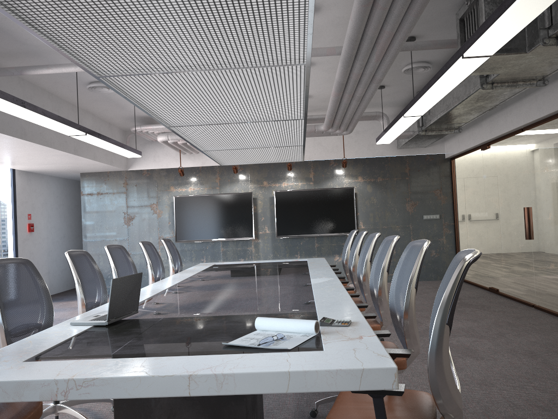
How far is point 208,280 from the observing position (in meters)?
5.11

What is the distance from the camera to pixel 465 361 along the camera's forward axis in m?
4.31

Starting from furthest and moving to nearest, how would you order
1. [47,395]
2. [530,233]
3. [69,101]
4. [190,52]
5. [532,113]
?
[69,101], [530,233], [532,113], [190,52], [47,395]

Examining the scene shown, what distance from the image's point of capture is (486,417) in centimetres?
312

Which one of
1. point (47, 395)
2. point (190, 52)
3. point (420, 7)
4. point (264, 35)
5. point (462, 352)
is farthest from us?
point (462, 352)

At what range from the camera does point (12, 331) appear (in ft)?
10.4

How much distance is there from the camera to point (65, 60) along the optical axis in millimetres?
5724

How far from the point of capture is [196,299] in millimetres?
3825

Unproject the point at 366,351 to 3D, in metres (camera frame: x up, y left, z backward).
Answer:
(-0.61, -0.38, -2.08)

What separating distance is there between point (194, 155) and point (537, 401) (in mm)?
7883

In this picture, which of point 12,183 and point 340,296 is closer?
point 340,296

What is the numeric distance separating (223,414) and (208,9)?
6.13ft

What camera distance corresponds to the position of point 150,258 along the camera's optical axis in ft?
19.5

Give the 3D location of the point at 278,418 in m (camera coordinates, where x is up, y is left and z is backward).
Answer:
(-1.41, 0.01, -3.27)

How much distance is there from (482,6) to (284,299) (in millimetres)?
3013

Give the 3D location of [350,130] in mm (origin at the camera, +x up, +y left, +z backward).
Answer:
(1325, -1197, -8134)

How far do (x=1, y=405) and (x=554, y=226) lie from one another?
5.96m

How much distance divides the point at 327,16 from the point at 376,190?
539cm

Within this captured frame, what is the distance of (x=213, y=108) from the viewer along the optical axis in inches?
162

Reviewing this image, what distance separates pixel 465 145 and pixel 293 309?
21.4 feet

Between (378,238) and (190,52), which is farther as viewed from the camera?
(378,238)

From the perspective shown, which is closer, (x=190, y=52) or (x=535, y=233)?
(x=190, y=52)

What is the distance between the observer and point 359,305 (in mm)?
3781
